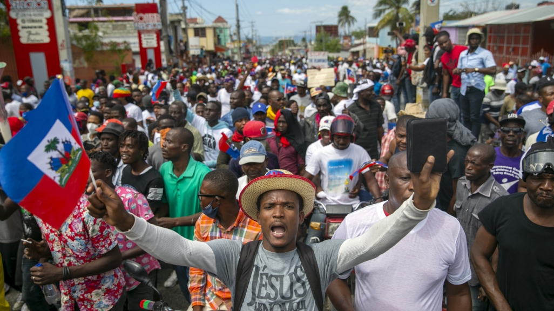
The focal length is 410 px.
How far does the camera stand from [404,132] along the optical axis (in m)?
4.37

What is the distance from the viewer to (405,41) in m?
11.6

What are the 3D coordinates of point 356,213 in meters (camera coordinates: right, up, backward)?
(0.50, -0.37, -2.61)

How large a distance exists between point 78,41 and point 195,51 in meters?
13.6

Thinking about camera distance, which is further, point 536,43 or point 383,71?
point 536,43

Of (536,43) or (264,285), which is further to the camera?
(536,43)

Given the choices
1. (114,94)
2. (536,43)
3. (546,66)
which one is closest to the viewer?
(114,94)

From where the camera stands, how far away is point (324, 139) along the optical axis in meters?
5.27

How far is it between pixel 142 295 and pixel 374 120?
15.0ft

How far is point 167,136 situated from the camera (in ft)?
14.2

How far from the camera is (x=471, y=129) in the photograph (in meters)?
7.85

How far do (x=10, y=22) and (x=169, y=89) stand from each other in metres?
10.7

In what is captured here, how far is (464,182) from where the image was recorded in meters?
3.76

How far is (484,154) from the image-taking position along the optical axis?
357 centimetres

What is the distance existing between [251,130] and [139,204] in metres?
2.25

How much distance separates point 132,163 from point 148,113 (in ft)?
15.8

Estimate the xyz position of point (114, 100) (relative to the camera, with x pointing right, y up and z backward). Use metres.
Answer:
(-3.36, 1.13, -8.52)

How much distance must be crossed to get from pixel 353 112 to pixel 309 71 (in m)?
4.03

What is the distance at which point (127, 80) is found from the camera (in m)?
16.8

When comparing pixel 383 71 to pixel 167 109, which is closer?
pixel 167 109

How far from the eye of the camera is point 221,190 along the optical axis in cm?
311

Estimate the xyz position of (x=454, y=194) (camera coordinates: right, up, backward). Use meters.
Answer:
(1.74, -0.38, -4.06)

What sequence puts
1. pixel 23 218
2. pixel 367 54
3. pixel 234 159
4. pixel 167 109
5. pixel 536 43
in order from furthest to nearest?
pixel 367 54 > pixel 536 43 > pixel 167 109 > pixel 234 159 > pixel 23 218
